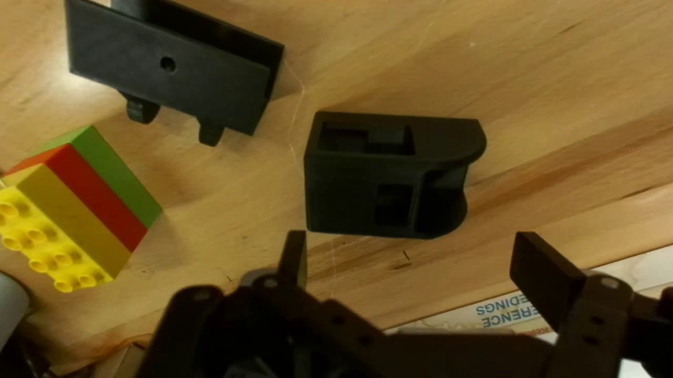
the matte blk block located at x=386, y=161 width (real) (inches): 3
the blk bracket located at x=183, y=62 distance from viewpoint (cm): 15
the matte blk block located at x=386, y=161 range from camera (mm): 156
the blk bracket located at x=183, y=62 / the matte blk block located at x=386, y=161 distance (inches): 4
